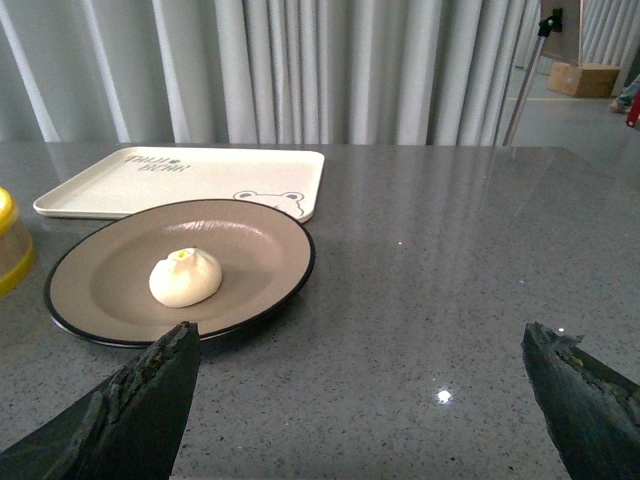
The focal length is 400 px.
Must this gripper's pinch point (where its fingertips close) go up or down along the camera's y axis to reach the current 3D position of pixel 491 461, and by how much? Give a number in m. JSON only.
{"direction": "down", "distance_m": 0.106}

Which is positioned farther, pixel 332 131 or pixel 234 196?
pixel 332 131

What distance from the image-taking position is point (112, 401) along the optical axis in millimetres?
69

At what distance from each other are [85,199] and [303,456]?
1.612 feet

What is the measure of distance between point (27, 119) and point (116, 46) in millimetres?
269

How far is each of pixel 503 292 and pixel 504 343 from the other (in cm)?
7.4

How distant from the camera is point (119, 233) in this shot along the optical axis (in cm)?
39.0

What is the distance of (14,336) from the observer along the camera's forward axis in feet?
1.070

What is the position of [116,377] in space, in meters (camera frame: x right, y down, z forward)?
(-0.039, 0.025, 0.075)

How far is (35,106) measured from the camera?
0.765 m

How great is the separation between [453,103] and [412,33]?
0.489ft

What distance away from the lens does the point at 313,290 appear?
381mm

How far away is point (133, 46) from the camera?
2.383 feet

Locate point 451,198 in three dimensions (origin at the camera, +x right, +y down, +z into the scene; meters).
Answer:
(0.189, -0.067, 0.574)

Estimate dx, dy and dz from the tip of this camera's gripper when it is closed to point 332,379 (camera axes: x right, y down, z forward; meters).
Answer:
(0.001, 0.075, 0.188)

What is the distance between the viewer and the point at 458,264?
421mm

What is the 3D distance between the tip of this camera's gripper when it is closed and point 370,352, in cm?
22.2

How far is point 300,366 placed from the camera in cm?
29.9

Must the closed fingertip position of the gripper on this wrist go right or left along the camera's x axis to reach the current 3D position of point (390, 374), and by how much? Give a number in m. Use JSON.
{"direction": "right", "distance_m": 0.044}

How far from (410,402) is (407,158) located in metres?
0.539

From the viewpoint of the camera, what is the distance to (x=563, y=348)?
8.6cm

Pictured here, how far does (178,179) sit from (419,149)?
45.2 centimetres

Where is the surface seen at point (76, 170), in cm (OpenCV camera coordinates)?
(-41.5, -12.7, 67.1)

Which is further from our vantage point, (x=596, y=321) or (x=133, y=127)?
(x=133, y=127)

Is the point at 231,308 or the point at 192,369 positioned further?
the point at 231,308

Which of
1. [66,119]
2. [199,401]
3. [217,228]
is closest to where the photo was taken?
[199,401]

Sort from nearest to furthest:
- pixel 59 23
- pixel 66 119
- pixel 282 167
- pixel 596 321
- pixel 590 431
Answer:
pixel 590 431, pixel 596 321, pixel 282 167, pixel 59 23, pixel 66 119
